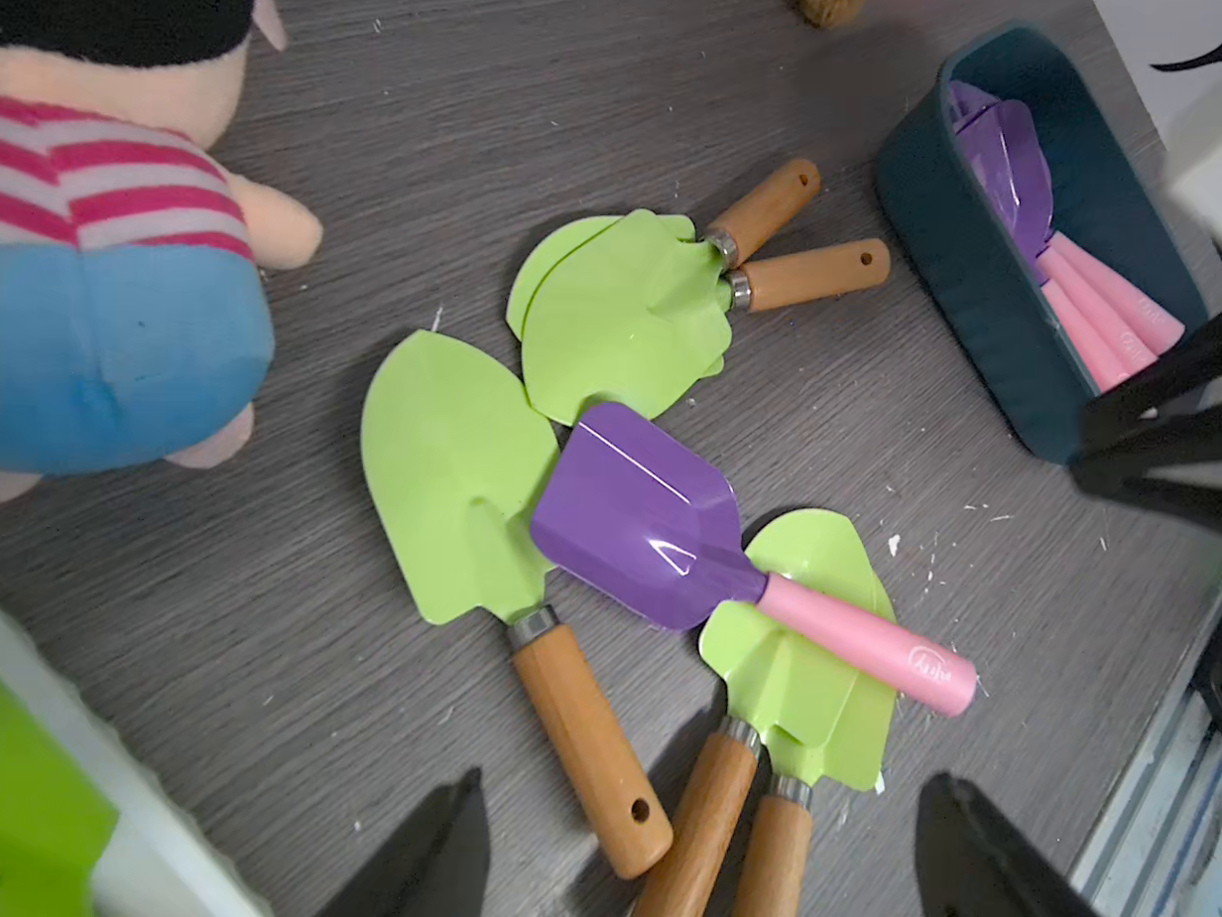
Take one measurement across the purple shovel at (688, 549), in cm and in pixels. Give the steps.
True span ~ 17.5 cm
Opposite edges: (557, 462), (906, 695)
Span in pixels = sqrt((906 - 557)**2 + (695 - 462)**2) = 420 px
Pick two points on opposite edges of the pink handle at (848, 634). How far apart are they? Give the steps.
True span ~ 9.8 cm
Opposite edges: (763, 592), (974, 696)
Span in pixels = sqrt((974 - 763)**2 + (696 - 592)**2) = 235 px
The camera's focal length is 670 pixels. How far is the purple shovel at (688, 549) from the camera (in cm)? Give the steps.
Depth = focal length * true span / span in pixels = 670 * 17.5 / 420 = 27.9 cm
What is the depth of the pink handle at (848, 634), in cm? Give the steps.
Depth = focal length * true span / span in pixels = 670 * 9.8 / 235 = 27.9 cm
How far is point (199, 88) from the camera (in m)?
0.19
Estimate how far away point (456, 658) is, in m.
0.23
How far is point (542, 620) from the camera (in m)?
0.23
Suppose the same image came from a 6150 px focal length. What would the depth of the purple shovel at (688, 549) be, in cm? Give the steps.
Depth = focal length * true span / span in pixels = 6150 * 17.5 / 420 = 256.2 cm
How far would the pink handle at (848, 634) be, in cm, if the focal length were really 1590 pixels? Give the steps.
Depth = focal length * true span / span in pixels = 1590 * 9.8 / 235 = 66.3 cm
